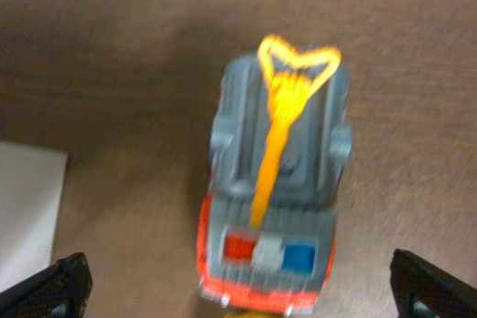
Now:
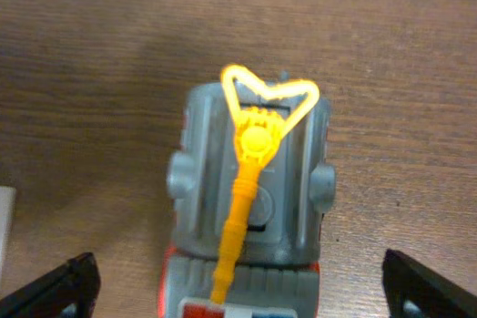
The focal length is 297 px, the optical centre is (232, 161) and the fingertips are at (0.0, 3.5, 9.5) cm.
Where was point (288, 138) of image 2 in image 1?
[312, 101]
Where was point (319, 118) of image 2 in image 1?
[339, 86]
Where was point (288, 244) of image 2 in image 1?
[310, 187]
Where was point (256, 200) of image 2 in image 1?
[285, 151]
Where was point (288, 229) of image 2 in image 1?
[310, 175]
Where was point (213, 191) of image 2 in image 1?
[249, 145]
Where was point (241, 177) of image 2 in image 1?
[274, 130]
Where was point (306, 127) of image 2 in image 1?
[327, 92]
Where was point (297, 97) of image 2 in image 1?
[321, 65]
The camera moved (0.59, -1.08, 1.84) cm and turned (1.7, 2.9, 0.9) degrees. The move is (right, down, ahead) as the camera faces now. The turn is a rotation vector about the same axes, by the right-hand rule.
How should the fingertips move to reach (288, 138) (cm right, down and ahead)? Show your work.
In image 1: (312, 101)
Lens distortion: small
Corrected for the turn = (312, 101) rotated by (-1.7, -2.9, -0.9) degrees = (295, 110)
Shift in y = 110 − 138 = -28 px
Pixels from centre = 110 − 161 = -51 px
Depth = (focal length × move down − pixels from centre × move ahead) ÷ shift = (297 × (-1.08) − (-51) × 1.84) ÷ (-28) = (-320.76 − (-93.84)) ÷ (-28) = -226.92 ÷ (-28) = 8.1 cm
Right of the camera = (x − centre x) × depth ÷ focal length = (288 − 232) × 8.1 ÷ 297 = 1.5 cm
Down from the camera = (y − centre y) × depth ÷ focal length = (138 − 161) × 8.1 ÷ 297 = -0.6 cm
Offset = (right, down, depth) − fingertips = (1.5, -0.6, 8.1) − (0.0, 3.5, 9.5) = (1.5, -4.1, -1.4) cm
Between the fingers? no
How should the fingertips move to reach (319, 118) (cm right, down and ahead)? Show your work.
In image 1: (339, 86)
Lens distortion: small
Corrected for the turn = (339, 86) rotated by (-1.7, -2.9, -0.9) degrees = (321, 95)
Shift in y = 95 − 118 = -23 px
Pixels from centre = 95 − 161 = -66 px
Depth = (focal length × move down − pixels from centre × move ahead) ÷ shift = (297 × (-1.08) − (-66) × 1.84) ÷ (-23) = (-320.76 − (-121.44)) ÷ (-23) = -199.32 ÷ (-23) = 8.7 cm
Right of the camera = (x − centre x) × depth ÷ focal length = (319 − 232) × 8.7 ÷ 297 = 2.5 cm
Down from the camera = (y − centre y) × depth ÷ focal length = (118 − 161) × 8.7 ÷ 297 = -1.3 cm
Offset = (right, down, depth) − fingertips = (2.5, -1.3, 8.7) − (0.0, 3.5, 9.5) = (2.5, -4.8, -0.8) cm
Between the fingers? no
